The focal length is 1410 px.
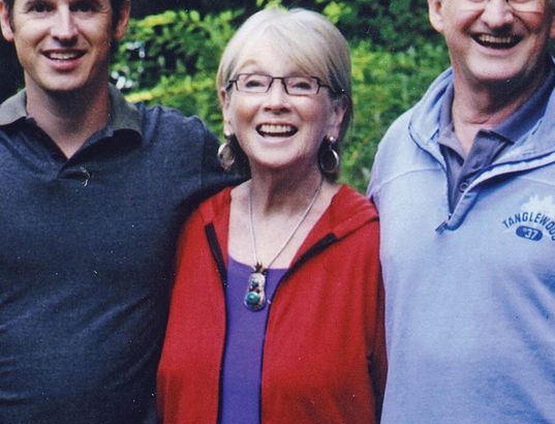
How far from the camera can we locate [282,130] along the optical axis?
335 cm

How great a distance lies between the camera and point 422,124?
3398 mm

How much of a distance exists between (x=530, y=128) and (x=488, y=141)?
0.32ft

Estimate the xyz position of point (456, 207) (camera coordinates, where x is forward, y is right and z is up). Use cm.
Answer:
(315, 40, 1)

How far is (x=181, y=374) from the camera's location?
327 cm

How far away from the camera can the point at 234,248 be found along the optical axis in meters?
3.37

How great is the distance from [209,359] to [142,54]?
8.92 m

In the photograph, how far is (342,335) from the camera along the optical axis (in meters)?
3.22

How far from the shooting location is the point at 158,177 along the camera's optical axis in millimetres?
3475

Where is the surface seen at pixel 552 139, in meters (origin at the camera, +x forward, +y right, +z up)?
(3.13, 0.60, 0.16)

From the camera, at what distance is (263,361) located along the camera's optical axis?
3.20 metres

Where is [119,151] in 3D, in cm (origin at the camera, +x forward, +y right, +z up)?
(347, -39, 15)

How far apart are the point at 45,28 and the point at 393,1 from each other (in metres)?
7.71

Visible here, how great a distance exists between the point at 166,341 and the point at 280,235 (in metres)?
0.37

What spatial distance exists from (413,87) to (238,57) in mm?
4669

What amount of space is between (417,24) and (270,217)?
23.8 ft

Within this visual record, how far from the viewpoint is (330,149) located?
137 inches

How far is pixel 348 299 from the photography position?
10.7 feet
